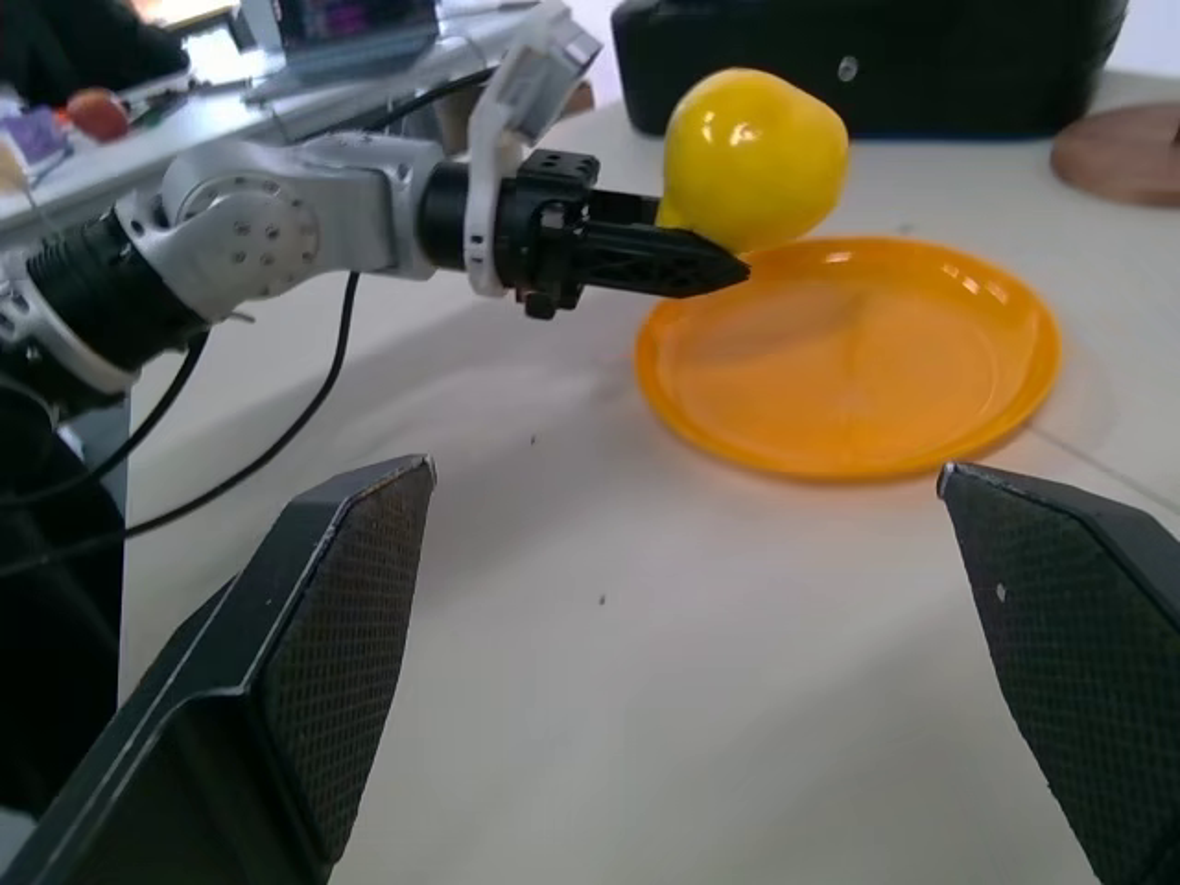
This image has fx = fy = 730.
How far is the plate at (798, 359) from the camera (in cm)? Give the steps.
Actual size ≈ 18.8 cm
Edge pixels: (635, 359), (1061, 359)
Size in pixels = 1061 − 635 = 426 px
Depth = focal length × actual size / size in pixels = 730 × 18.8 / 426 = 32.2 cm
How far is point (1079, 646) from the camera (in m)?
0.073
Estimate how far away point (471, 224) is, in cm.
31.1
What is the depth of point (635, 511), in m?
0.321
